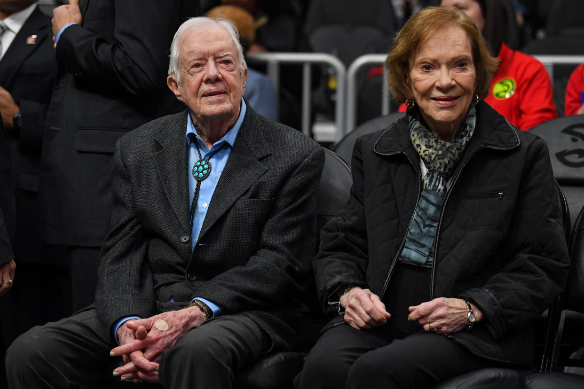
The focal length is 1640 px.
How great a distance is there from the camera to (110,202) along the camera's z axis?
6.48 meters

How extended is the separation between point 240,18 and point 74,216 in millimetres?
3249

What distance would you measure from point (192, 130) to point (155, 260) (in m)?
0.52

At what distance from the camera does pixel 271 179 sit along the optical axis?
5.77 meters

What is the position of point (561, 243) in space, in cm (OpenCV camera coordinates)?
(83, 15, 509)

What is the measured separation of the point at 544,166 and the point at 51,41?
116 inches

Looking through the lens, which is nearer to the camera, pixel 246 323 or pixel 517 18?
pixel 246 323

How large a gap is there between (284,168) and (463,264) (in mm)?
927

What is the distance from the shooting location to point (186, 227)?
225 inches

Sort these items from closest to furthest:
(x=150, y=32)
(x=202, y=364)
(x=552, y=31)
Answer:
(x=202, y=364), (x=150, y=32), (x=552, y=31)

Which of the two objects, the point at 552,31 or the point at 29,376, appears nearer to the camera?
the point at 29,376

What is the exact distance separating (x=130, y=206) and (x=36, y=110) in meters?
1.40

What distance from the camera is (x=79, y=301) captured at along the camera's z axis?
654cm

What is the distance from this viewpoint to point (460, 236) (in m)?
5.20

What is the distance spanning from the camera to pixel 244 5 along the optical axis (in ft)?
38.0

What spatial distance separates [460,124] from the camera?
5527 millimetres

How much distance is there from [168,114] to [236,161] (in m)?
0.91

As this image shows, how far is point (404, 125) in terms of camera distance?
5727 millimetres

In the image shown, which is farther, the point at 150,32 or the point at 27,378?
the point at 150,32

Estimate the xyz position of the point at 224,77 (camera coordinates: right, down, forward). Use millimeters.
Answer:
(-243, -420, 5883)

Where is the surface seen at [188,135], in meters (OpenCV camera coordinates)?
(-0.38, -0.22, 6.05)

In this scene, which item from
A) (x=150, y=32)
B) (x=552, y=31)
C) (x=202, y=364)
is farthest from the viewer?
(x=552, y=31)

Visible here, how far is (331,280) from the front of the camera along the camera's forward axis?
5.43m
